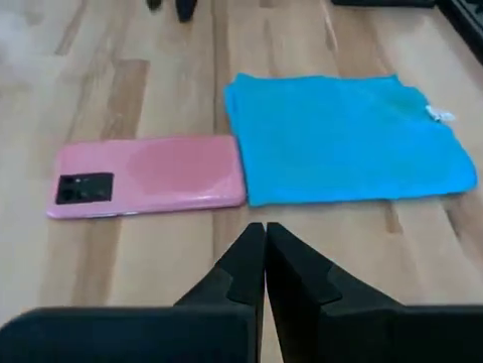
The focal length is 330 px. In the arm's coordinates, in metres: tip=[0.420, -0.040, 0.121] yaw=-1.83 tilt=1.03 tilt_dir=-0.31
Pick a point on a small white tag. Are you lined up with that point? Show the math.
Small white tag: at (437, 114)
Spot straight below the gripper: (235, 333)
Offset right in the image ≈ 0.204 m
Offset up in the image ≈ 0.207 m
Image right, in the arm's axes = (cos(yaw), sin(yaw)) = (cos(-1.83), sin(-1.83)) = (-0.256, -0.967)
Image up, in the arm's axes = (-sin(yaw), cos(yaw)) = (0.967, -0.256)
Move = offset right × image right + offset up × image up = 0.204 × (-0.256, -0.967) + 0.207 × (0.967, -0.256) = (0.148, -0.250) m
New position = tip + move = (0.420, -0.040) + (0.148, -0.250) = (0.568, -0.290) m
Length of the move = √(0.148² + (-0.250)²) = 0.291 m
Lined up (within 0.02 m)? 0.291 ≥ 0.02, so no
